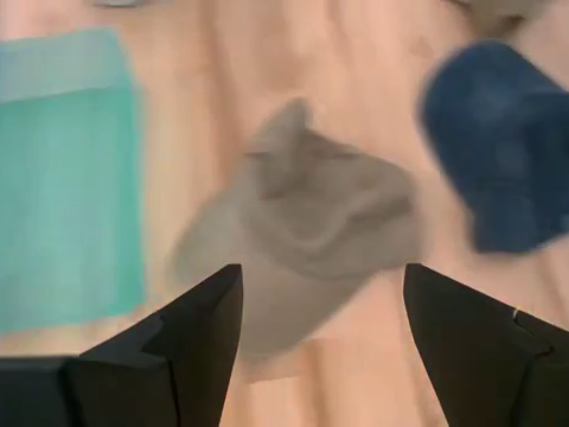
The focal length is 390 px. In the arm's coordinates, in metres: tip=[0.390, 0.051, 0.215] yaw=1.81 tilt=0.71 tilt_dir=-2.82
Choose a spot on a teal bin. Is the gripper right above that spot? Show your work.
Teal bin: pixel (39, 261)
Where the gripper would land: (324, 335)
Gap right in the picture ≈ -0.248 m
Gap up in the picture ≈ 0.062 m
Picture right, in the arm's axes = (cos(yaw), sin(yaw)) = (cos(1.81), sin(1.81)) = (-0.237, 0.972)
Picture up, in the arm's axes = (-sin(yaw), cos(yaw)) = (-0.972, -0.237)
Move = gap right × picture right + gap up × picture up = -0.248 × (-0.237, 0.972) + 0.062 × (-0.972, -0.237) = (-0.001, -0.256) m
Target = tip + move = (0.390, 0.051) + (-0.001, -0.256) = (0.389, -0.205) m
Distance to move = √((-0.001)² + (-0.256)²) = 0.256 m
Lined up (within 0.02 m)? 0.256 ≥ 0.02, so no
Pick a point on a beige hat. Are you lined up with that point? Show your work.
Beige hat: pixel (309, 220)
Where the gripper would land: (324, 335)
Gap right in the picture ≈ -0.009 m
Gap up in the picture ≈ 0.089 m
Picture right, in the arm's axes = (cos(yaw), sin(yaw)) = (cos(1.81), sin(1.81)) = (-0.237, 0.972)
Picture up, in the arm's axes = (-sin(yaw), cos(yaw)) = (-0.972, -0.237)
Move = gap right × picture right + gap up × picture up = -0.009 × (-0.237, 0.972) + 0.089 × (-0.972, -0.237) = (-0.084, -0.030) m
Target = tip + move = (0.390, 0.051) + (-0.084, -0.030) = (0.306, 0.021) m
Distance to move = √((-0.084)² + (-0.030)²) = 0.089 m
Lined up (within 0.02 m)? 0.089 ≥ 0.02, so no
